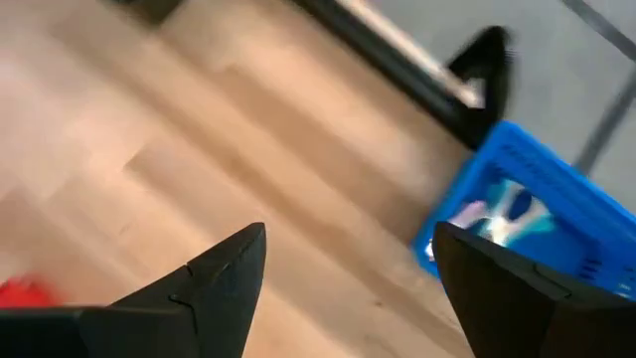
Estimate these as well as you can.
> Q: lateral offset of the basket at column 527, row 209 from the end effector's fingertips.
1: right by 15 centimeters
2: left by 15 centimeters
1
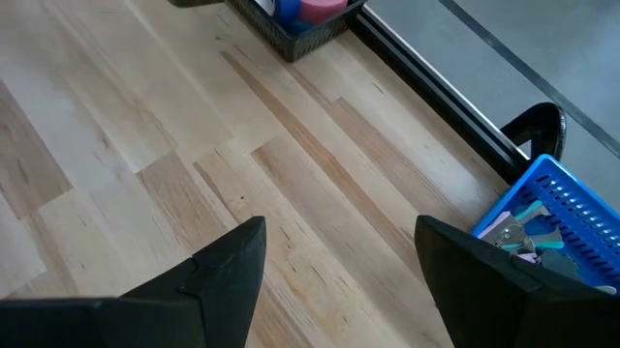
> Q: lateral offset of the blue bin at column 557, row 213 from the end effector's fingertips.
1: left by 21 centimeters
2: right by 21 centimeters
2
